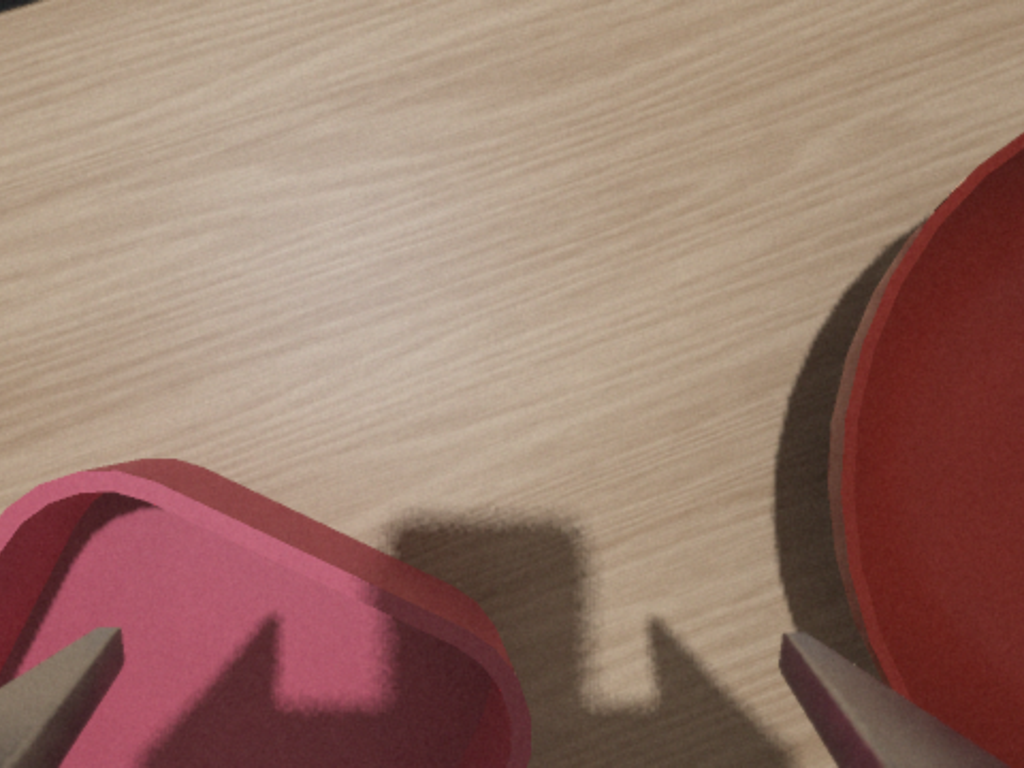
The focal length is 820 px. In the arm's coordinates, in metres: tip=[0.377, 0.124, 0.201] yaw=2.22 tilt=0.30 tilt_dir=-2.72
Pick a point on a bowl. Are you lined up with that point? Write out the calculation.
Bowl: at (1012, 449)
Spot straight below the gripper: (426, 525)
Error right in the picture: about 0.173 m
Error up in the picture: about 0.022 m
Picture right, in the arm's axes = (cos(yaw), sin(yaw)) = (cos(2.22), sin(2.22)) = (-0.605, 0.797)
Picture up, in the arm's axes = (-sin(yaw), cos(yaw)) = (-0.797, -0.605)
Move = error right * picture right + error up * picture up = 0.173 * (-0.605, 0.797) + 0.022 * (-0.797, -0.605) = (-0.122, 0.125) m
Target = tip + move = (0.377, 0.124) + (-0.122, 0.125) = (0.255, 0.249) m
Length of the move = sqrt((-0.122)^2 + 0.125^2) = 0.175 m
Lined up (within 0.02 m)? 0.175 >= 0.02, so no
